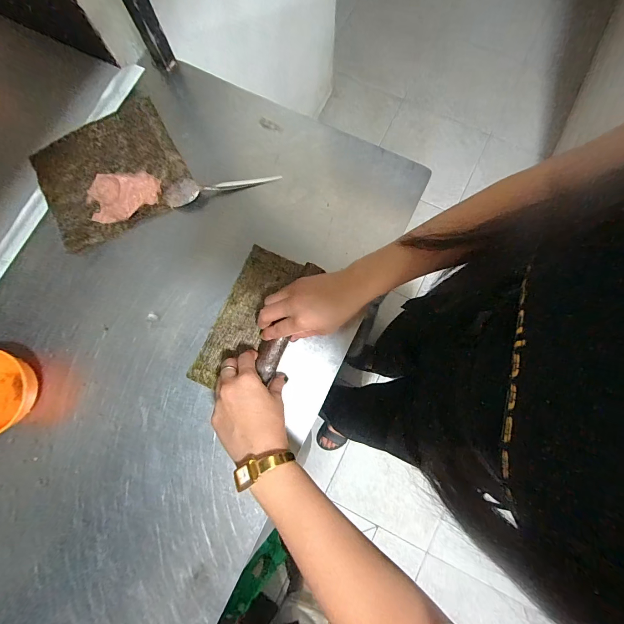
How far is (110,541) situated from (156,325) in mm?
273

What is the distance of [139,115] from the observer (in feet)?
1.668

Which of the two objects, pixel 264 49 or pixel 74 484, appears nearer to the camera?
pixel 74 484

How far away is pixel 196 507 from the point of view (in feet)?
1.349

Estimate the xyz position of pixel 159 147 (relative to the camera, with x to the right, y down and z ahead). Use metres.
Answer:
(-0.229, -0.247, 0.499)

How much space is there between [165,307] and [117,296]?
6.9 centimetres

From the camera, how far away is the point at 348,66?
1.573 metres

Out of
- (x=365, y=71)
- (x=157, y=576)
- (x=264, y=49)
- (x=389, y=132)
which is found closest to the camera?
(x=157, y=576)

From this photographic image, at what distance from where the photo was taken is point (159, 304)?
46.2cm

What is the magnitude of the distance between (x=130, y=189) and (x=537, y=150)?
1491 millimetres

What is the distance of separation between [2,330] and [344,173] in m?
0.522

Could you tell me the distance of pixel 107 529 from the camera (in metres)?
0.412

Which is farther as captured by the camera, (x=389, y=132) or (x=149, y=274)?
(x=389, y=132)

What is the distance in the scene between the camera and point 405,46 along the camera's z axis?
5.392 ft

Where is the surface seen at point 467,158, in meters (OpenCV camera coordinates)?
(0.636, -0.628, 1.342)

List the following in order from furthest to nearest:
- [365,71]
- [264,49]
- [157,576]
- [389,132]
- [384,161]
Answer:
[365,71] → [389,132] → [264,49] → [384,161] → [157,576]

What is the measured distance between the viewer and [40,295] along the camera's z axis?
461 mm

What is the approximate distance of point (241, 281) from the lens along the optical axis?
46.2 centimetres

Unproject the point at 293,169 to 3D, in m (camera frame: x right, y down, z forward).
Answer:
(-0.027, -0.212, 0.492)

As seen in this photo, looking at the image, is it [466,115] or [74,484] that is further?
[466,115]

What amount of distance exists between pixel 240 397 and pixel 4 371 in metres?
0.345

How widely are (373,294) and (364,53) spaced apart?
5.777 feet

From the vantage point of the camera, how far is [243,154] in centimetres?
49.4
